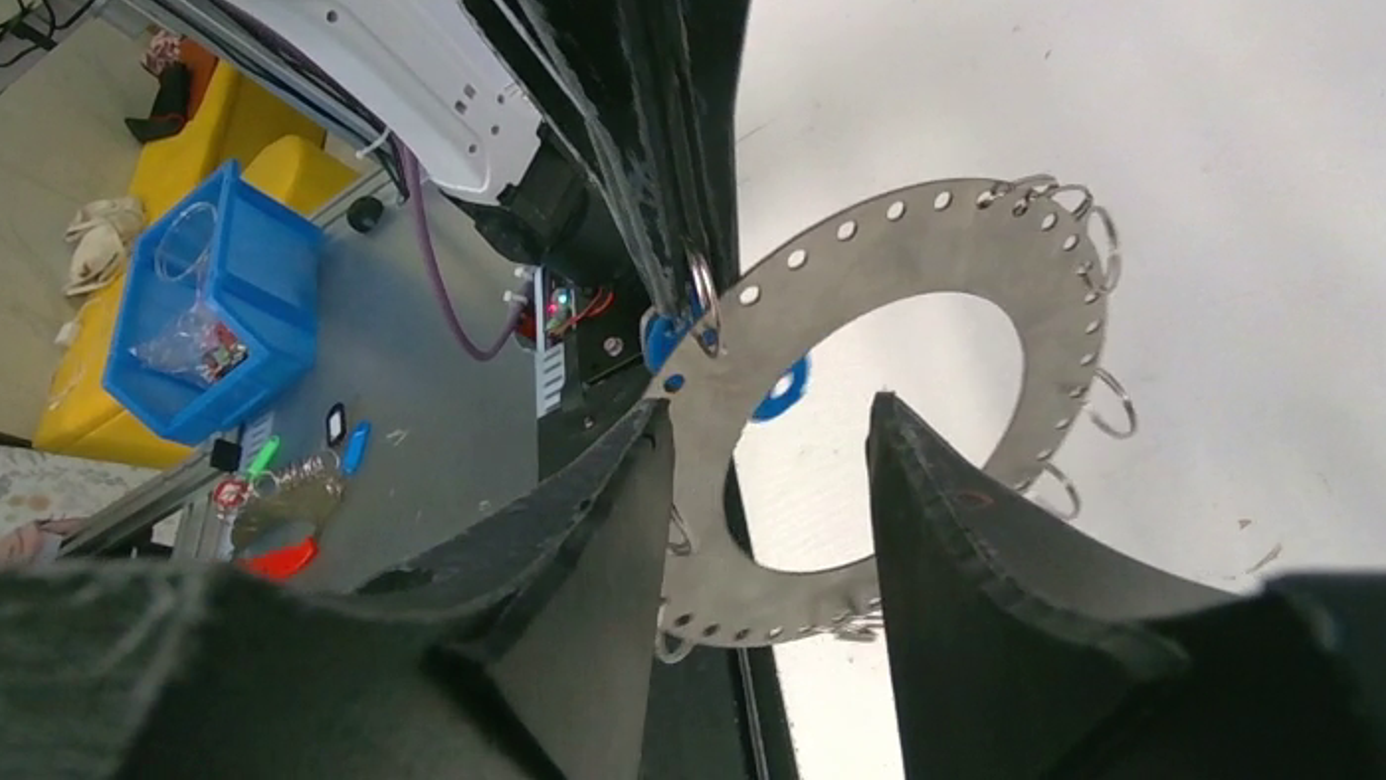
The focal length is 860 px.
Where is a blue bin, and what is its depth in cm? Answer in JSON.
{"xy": [214, 307], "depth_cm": 74.7}
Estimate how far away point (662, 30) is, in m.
0.130
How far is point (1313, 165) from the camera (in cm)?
41.7
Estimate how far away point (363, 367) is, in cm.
77.1
